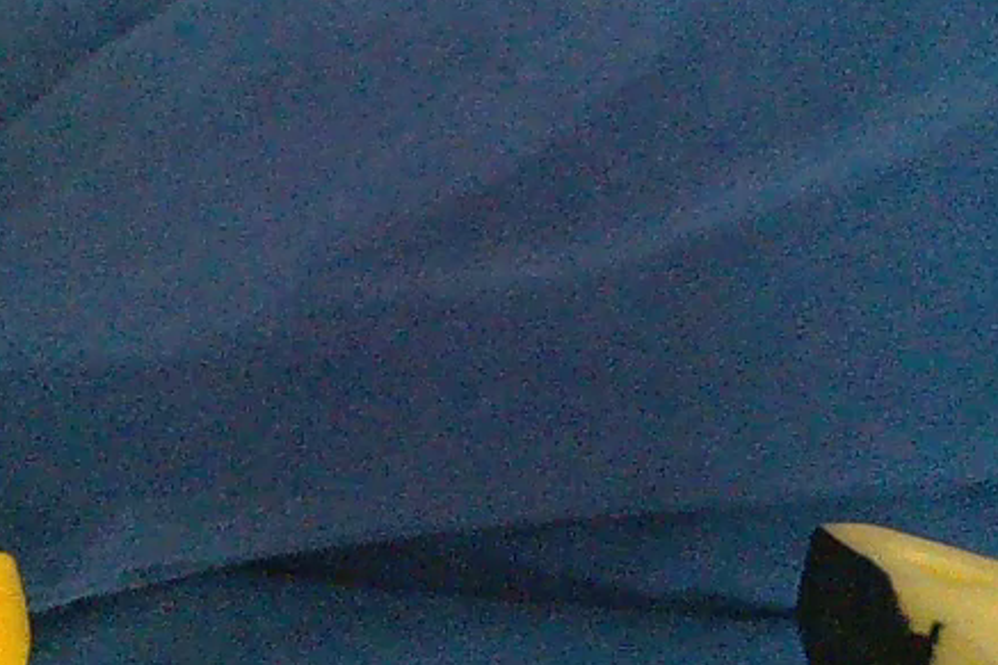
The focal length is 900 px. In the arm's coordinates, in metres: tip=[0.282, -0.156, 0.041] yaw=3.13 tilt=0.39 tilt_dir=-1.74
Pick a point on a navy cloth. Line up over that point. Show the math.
Navy cloth: at (405, 307)
Spot straight below the gripper: (400, 501)
Error right in the image: about 0.001 m
Error up in the image: about 0.025 m
Image right, in the arm's axes = (cos(yaw), sin(yaw)) = (cos(3.13), sin(3.13)) = (-1.000, 0.012)
Image up, in the arm's axes = (-sin(yaw), cos(yaw)) = (-0.012, -1.000)
Move = error right * image right + error up * image up = 0.001 * (-1.000, 0.012) + 0.025 * (-0.012, -1.000) = (-0.001, -0.025) m
Goal = tip + move = (0.282, -0.156) + (-0.001, -0.025) = (0.281, -0.181) m
Distance to move = sqrt((-0.001)^2 + (-0.025)^2) = 0.025 m
Lined up to begin with (within 0.02 m)? 0.025 >= 0.02, so no
